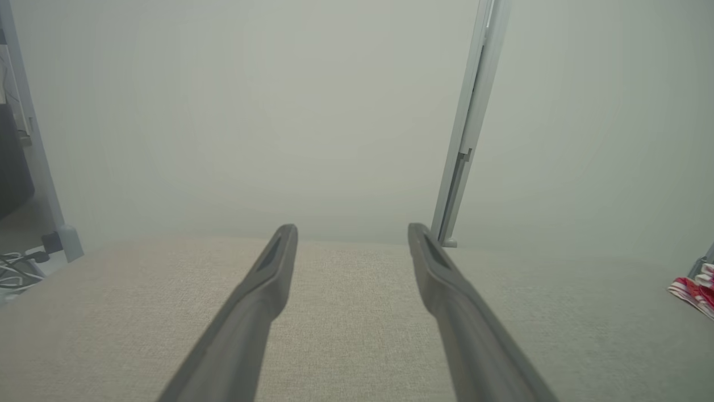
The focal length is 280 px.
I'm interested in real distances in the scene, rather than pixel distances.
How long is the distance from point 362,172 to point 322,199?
0.404ft

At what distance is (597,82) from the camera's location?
671mm

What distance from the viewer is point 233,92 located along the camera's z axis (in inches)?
24.01

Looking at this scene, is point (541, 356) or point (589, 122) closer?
point (541, 356)

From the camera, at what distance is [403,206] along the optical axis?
29.35 inches

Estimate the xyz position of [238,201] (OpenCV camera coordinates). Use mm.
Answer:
(-291, 0, 692)

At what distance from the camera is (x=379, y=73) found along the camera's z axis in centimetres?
63.1

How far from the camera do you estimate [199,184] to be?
668 millimetres

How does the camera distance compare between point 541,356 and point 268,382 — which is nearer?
point 268,382

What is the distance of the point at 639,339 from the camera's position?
0.291 m

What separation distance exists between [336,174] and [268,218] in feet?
0.680

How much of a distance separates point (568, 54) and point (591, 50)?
0.057m

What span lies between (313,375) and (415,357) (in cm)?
9.3

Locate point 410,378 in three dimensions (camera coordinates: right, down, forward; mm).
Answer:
(46, 151, 228)

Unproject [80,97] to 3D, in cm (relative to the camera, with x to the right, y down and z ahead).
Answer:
(-58.4, -21.9, 57.3)

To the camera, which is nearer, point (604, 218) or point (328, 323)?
point (328, 323)

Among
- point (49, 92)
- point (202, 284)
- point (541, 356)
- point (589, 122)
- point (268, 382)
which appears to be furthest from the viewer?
point (589, 122)

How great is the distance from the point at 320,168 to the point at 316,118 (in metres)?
0.117

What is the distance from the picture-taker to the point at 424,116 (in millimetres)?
672

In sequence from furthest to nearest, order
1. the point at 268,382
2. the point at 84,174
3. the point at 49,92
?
the point at 84,174 > the point at 49,92 > the point at 268,382

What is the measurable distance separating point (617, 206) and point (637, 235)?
146 millimetres

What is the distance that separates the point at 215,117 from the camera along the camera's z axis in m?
0.622

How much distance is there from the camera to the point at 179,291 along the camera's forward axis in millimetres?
309
